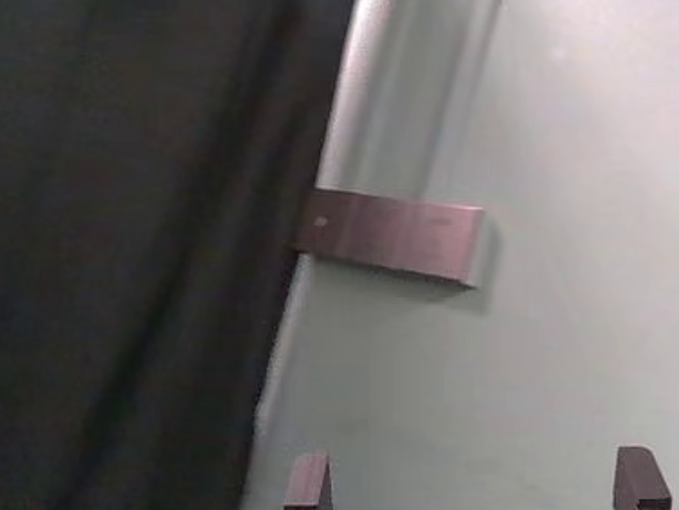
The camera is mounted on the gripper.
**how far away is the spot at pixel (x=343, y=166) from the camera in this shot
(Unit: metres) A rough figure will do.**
0.96

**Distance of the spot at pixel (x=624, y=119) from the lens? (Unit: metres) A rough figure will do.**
0.74

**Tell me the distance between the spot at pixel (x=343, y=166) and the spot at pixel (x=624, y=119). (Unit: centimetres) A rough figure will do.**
38

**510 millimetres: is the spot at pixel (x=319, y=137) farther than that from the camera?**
Yes

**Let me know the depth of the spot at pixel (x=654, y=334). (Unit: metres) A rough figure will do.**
0.68

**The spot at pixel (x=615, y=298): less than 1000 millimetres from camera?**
Yes

